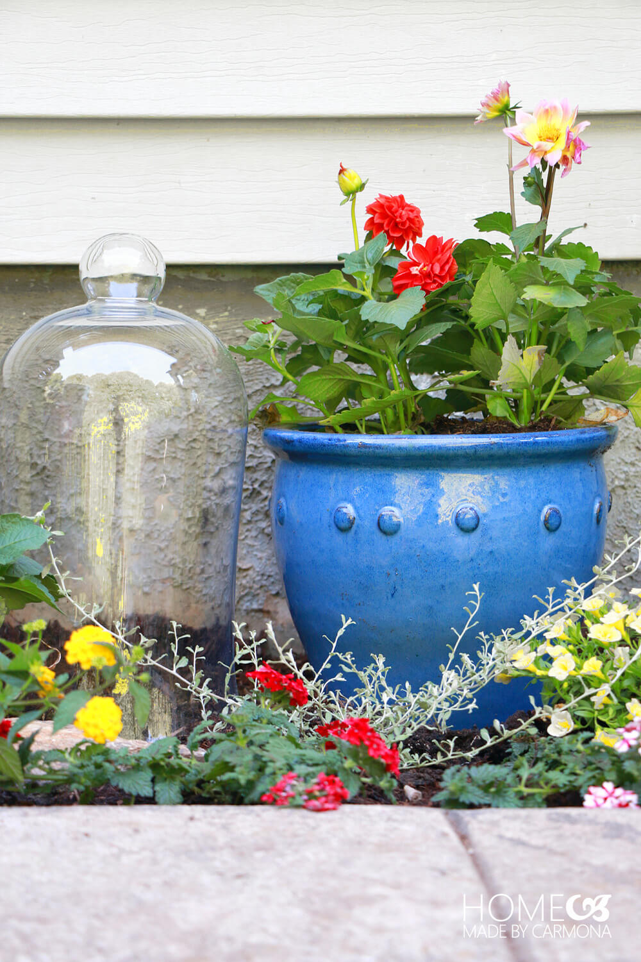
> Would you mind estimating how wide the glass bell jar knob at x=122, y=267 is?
0.3 ft
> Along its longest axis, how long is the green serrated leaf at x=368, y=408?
0.3 ft
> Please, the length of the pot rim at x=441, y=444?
1.1 ft
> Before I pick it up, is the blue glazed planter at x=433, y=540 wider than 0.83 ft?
yes
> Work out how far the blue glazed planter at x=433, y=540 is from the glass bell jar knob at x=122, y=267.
1.5 ft
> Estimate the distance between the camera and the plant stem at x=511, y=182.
4.4 ft
